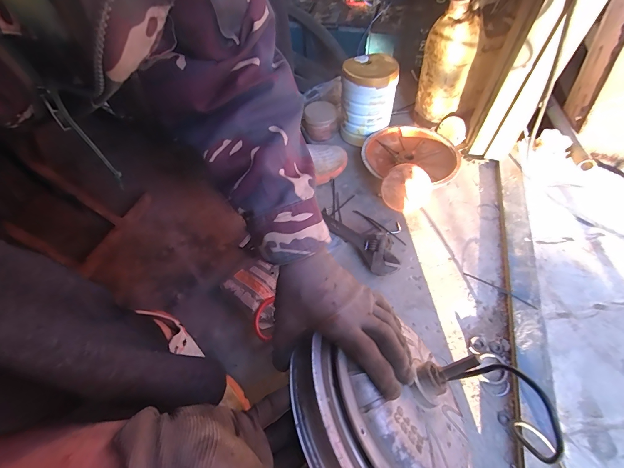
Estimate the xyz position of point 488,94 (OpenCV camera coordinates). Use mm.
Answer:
(372, -294, 641)

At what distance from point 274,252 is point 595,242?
0.717m

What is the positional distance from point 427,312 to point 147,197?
64.9cm

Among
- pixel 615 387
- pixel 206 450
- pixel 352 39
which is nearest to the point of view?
pixel 206 450

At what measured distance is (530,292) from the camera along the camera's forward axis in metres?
0.527

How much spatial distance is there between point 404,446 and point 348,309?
0.418ft

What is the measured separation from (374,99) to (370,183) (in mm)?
185

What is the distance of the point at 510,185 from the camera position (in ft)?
2.214

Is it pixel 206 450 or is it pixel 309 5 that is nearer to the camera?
pixel 206 450

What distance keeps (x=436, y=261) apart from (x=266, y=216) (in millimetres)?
409

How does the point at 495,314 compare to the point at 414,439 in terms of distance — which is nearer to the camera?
the point at 414,439

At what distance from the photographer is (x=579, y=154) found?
2.435 feet

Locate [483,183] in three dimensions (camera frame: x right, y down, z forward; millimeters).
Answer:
(396, -115, 698)

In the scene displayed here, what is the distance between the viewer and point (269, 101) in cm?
31.7

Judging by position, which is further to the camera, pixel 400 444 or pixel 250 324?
pixel 250 324

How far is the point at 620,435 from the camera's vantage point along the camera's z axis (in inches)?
17.11

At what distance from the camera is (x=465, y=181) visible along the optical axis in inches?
27.89

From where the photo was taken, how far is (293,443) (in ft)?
0.937

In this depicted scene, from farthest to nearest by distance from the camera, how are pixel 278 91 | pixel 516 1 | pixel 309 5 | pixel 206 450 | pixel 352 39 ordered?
pixel 309 5, pixel 352 39, pixel 516 1, pixel 278 91, pixel 206 450

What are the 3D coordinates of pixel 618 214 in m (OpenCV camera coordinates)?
(0.698, -0.044, 0.686)

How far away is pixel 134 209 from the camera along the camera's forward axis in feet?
2.235

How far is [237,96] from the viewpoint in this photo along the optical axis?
1.021 ft

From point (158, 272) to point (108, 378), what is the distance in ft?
1.415
